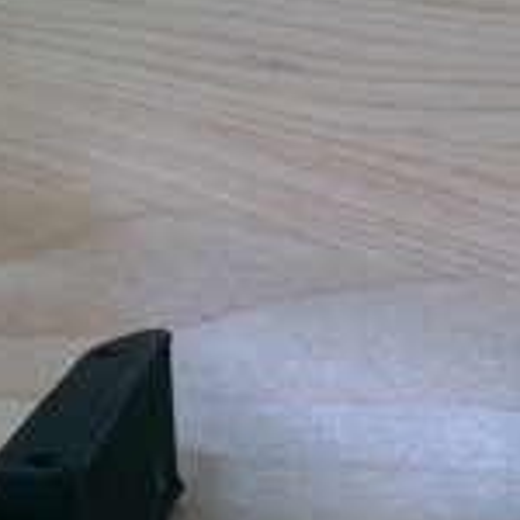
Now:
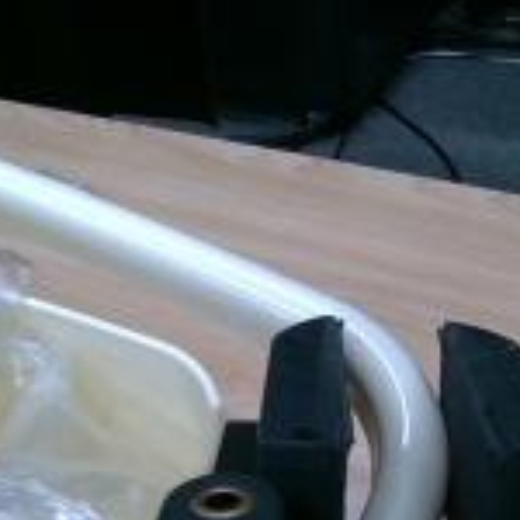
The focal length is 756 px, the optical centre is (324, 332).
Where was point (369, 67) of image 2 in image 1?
out of view
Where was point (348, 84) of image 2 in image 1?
out of view
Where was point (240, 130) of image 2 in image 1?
out of view
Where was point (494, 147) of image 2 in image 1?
out of view
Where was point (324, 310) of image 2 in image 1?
moved
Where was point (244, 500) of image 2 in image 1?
on the gripper
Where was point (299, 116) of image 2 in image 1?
out of view
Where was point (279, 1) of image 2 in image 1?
out of view
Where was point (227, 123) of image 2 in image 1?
out of view
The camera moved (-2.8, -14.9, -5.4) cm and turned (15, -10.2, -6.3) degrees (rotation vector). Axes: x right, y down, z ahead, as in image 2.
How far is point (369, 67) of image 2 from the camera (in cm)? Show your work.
Same point in image 1: out of view, so can't triangulate
Depth by eye: about 166.9 cm
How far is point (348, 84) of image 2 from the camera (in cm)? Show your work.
Same point in image 1: out of view, so can't triangulate
Depth by eye: about 162.0 cm
